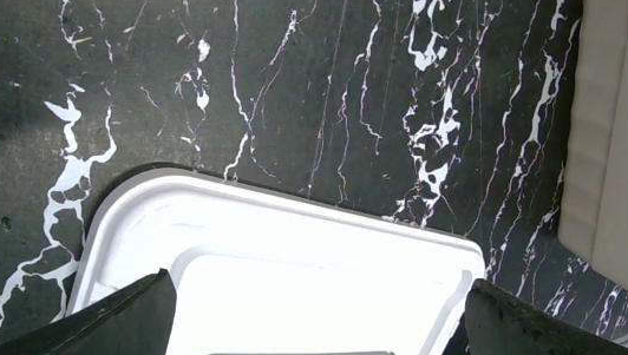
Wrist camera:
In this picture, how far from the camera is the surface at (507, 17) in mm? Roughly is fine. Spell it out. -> Three hundred twenty-five millimetres
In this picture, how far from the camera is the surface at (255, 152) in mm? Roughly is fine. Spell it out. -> Two hundred sixty millimetres
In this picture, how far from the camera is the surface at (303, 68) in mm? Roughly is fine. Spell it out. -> Two hundred fifty-eight millimetres
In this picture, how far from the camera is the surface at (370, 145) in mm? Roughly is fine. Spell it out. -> Three hundred millimetres
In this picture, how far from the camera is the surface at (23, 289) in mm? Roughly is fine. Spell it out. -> Two hundred twenty millimetres
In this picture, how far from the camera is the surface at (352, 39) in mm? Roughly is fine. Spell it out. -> Two hundred sixty-seven millimetres
